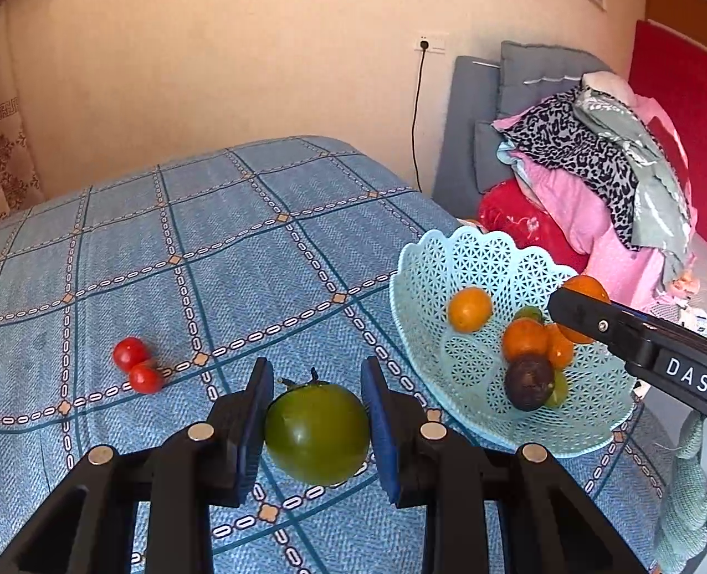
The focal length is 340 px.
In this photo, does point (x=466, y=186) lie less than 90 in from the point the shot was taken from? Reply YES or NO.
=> YES
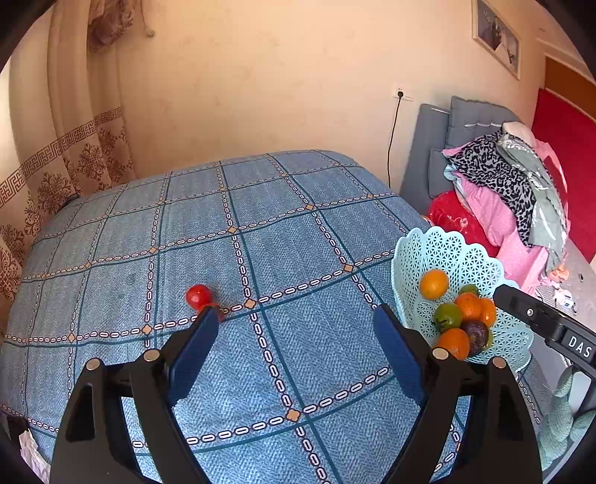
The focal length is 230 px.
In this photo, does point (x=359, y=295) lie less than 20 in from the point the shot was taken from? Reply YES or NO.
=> YES
